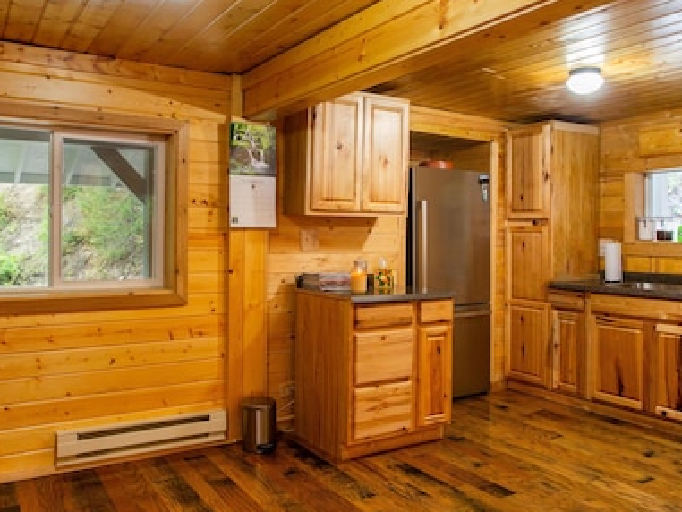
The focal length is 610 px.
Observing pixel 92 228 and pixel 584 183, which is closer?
pixel 92 228

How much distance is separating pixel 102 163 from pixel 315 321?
153 centimetres

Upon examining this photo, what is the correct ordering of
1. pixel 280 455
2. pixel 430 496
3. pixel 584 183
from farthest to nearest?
1. pixel 584 183
2. pixel 280 455
3. pixel 430 496

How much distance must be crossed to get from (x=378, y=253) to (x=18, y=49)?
253 centimetres

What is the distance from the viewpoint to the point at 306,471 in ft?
10.7

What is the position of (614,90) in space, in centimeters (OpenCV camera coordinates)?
(181, -110, 409)

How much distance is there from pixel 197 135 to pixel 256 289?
99cm

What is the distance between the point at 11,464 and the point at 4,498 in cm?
24

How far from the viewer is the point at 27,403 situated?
123 inches

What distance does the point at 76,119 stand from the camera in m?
3.20

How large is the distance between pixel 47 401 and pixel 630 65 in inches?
147

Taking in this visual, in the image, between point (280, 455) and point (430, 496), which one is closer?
point (430, 496)

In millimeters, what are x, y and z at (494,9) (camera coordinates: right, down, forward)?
(511, -820, 2036)

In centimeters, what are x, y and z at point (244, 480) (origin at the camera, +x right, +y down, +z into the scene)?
(-50, 116, 313)

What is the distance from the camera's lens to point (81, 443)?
321 centimetres

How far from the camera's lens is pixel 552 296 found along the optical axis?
189 inches

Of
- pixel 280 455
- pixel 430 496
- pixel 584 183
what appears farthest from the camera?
pixel 584 183

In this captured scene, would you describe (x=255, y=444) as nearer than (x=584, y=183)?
Yes

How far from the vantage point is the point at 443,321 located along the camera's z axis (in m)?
3.77

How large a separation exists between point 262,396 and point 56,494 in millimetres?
1259

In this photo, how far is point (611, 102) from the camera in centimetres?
445

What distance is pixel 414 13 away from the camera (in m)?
2.36

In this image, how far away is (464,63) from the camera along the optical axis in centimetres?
348
